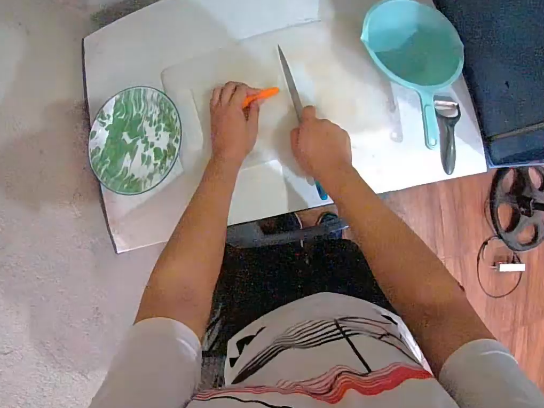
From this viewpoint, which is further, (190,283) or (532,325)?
(532,325)

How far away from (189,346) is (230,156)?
31.3 cm

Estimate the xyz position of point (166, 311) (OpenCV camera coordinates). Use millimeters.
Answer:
(-116, 117, 334)

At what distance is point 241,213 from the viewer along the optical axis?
599mm

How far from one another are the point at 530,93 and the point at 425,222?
895 mm

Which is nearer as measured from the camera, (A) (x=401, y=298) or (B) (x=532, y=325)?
(A) (x=401, y=298)

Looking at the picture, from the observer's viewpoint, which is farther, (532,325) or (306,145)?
(532,325)

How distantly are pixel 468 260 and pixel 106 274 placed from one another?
4.902 ft

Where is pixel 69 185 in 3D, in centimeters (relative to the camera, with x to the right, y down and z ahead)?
(-41.2, -4.8, 58.0)

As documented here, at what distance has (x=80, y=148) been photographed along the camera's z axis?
624 millimetres

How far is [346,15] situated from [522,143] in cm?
45.8

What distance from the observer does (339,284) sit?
0.564m

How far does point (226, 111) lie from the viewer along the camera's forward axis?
53.2 centimetres

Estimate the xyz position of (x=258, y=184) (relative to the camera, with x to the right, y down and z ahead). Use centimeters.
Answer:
(-2.4, -3.5, 59.4)

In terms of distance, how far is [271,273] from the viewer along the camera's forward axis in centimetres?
59.6

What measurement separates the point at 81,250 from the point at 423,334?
24.33 inches

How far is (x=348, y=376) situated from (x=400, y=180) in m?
0.405

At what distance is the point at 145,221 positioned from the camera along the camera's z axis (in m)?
0.617

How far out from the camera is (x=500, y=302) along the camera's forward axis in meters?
1.329

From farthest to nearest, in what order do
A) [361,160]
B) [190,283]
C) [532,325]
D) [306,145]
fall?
[532,325] > [361,160] > [306,145] > [190,283]

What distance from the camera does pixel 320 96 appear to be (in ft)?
1.902

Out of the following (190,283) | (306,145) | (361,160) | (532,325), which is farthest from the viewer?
(532,325)

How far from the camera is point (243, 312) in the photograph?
1.899 feet
